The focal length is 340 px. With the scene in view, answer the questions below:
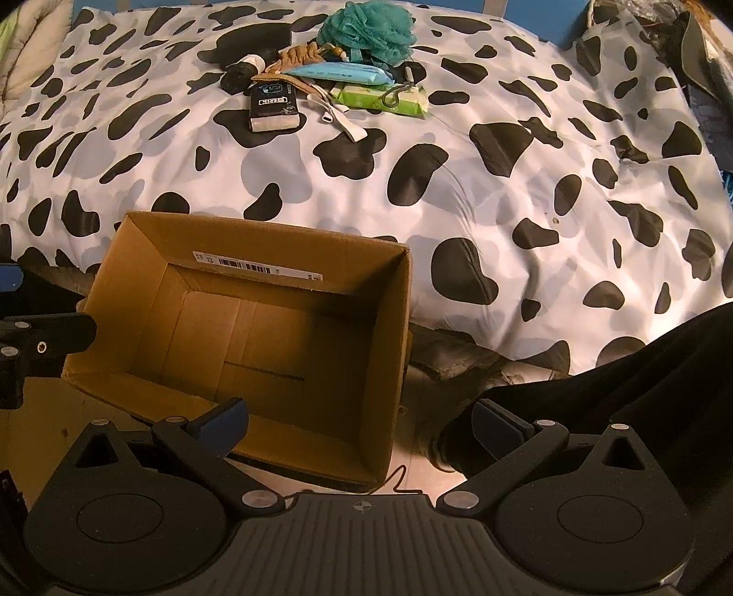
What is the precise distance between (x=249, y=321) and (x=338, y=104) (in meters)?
0.272

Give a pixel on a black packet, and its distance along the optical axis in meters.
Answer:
(274, 107), 0.298 meters

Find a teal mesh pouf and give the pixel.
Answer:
[366, 27]

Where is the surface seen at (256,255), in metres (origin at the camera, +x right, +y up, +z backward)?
(-0.090, 0.055, -0.284)

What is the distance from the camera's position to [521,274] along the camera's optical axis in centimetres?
30.6

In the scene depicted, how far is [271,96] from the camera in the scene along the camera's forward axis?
30.2 cm

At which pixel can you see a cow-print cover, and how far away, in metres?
[458, 183], 0.296 metres

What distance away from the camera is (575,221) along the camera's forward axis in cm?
30.2

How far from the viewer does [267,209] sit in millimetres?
302

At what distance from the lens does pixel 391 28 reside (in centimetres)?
32.2

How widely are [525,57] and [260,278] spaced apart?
1.807ft

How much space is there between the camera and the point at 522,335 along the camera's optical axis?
33.3 cm

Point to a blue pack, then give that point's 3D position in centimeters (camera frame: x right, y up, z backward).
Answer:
(339, 72), at (-2.4, 27.3, -31.0)

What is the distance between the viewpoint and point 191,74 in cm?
36.5

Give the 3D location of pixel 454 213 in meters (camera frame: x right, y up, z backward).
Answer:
(0.085, 0.096, -0.296)

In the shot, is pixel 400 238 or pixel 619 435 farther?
pixel 400 238

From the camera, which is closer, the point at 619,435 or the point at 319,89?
the point at 619,435

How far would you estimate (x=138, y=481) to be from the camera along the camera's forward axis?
0.175ft

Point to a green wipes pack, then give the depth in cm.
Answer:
[375, 99], 32.4 cm

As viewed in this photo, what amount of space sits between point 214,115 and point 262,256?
204 millimetres

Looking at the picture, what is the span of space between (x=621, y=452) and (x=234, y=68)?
49.0 cm
